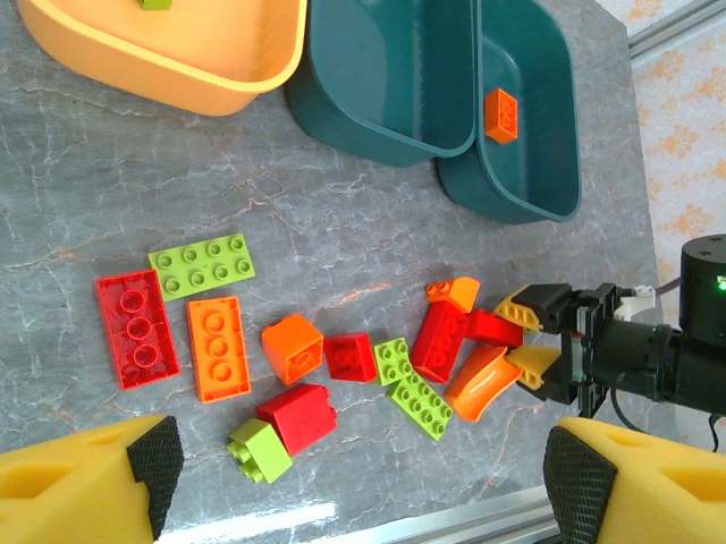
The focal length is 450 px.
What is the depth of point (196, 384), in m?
0.285
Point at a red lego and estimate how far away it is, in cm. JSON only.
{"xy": [129, 297], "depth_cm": 25.7}
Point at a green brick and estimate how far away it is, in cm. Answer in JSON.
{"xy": [412, 393], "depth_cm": 36.9}
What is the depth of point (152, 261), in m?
0.274
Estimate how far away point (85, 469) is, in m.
0.067
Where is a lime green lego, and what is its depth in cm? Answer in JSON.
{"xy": [193, 269], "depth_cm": 28.7}
